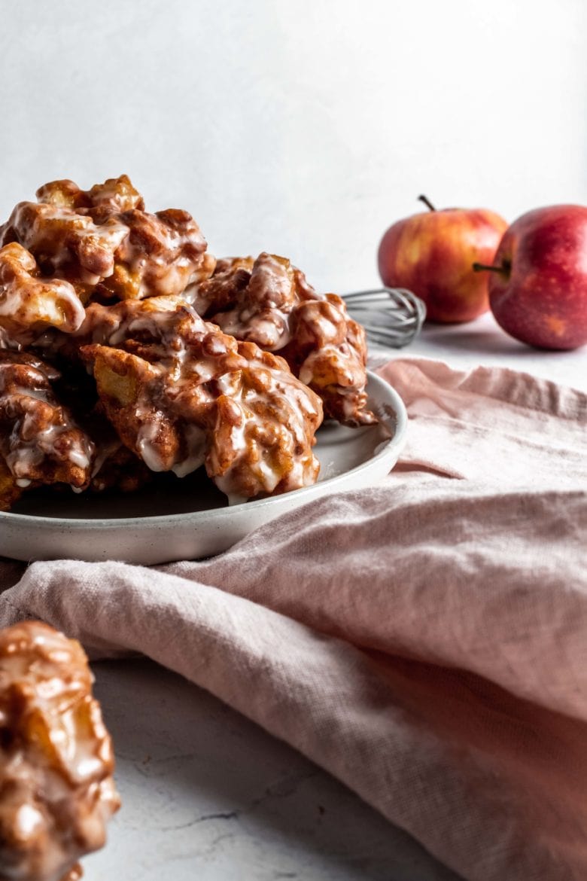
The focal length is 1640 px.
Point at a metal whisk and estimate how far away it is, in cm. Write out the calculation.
Pixel: (387, 315)
Edges: (344, 300), (421, 325)
Size in pixels = sqrt((421 - 344)^2 + (325 - 300)^2) = 81 px
True size ≈ 4.6 cm
Distance from the camera = focal length * true size / size in pixels = 1640 * 4.6 / 81 = 93.1 cm
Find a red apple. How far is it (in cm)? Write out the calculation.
Pixel: (442, 259)
Edges: (379, 267), (494, 252)
Size in pixels = sqrt((494 - 379)^2 + (267 - 252)^2) = 116 px
True size ≈ 6.9 cm
Distance from the camera = focal length * true size / size in pixels = 1640 * 6.9 / 116 = 97.6 cm
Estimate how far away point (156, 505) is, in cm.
65.5
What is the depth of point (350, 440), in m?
0.71
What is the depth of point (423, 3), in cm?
120.5
